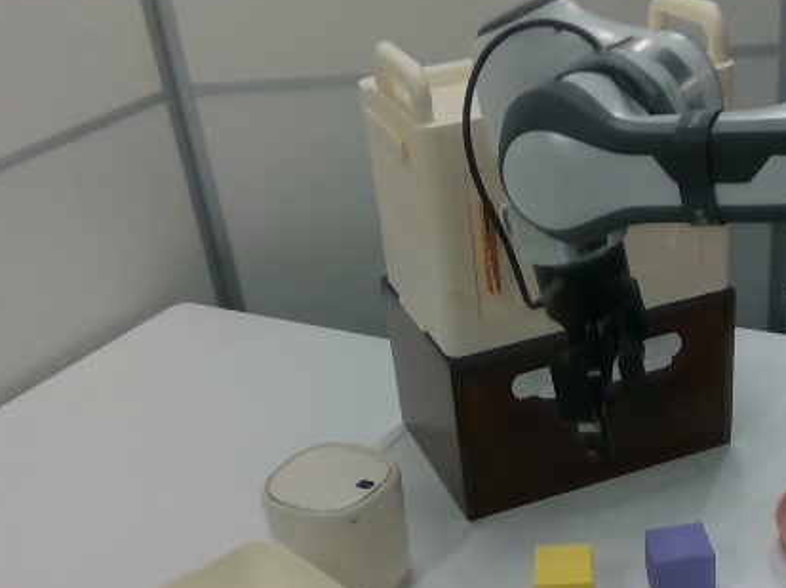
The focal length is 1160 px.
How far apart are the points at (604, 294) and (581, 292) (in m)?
0.018
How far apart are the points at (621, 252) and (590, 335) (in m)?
0.070
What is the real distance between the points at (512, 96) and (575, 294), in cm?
16.1
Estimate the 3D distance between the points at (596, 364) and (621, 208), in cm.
23.2
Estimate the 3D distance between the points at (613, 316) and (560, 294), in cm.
6.9
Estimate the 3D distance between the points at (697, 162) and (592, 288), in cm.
22.7
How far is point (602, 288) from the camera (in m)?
0.907
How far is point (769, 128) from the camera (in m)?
0.662
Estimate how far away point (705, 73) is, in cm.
79.3
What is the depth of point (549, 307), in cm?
93.4
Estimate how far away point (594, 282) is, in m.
0.903
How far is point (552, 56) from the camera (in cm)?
81.3
